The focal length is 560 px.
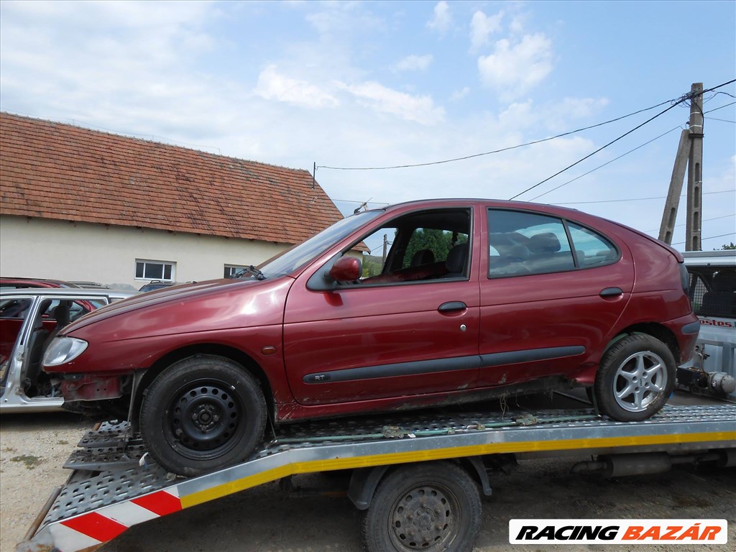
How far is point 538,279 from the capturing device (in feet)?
12.4

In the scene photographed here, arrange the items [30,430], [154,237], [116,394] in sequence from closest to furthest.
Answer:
1. [116,394]
2. [30,430]
3. [154,237]

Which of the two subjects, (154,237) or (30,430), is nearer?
(30,430)

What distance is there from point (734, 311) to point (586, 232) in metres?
2.41

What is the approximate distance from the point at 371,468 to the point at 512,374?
3.61 feet

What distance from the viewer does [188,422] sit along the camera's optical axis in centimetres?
311

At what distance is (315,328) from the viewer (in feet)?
10.8

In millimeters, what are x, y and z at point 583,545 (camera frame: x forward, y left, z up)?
(3934, -1506, -1888)

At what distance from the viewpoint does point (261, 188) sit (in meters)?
18.4

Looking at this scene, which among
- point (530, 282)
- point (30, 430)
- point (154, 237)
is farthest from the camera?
point (154, 237)

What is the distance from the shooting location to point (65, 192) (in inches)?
569

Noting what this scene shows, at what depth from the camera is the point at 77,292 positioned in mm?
6602

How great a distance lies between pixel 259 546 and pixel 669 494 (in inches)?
139

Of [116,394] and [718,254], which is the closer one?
[116,394]

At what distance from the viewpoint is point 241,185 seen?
18.0 metres

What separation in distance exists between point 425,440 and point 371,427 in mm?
407

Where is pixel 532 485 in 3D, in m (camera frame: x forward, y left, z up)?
(5.05, -1.48, -1.88)

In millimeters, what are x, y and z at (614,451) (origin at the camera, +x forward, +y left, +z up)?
(3932, -1727, -1224)

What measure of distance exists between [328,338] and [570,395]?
2.27 meters

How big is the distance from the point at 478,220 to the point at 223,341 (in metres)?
1.87

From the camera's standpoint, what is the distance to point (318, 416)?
3404mm

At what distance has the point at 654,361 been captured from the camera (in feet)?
13.0

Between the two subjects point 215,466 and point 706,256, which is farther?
point 706,256
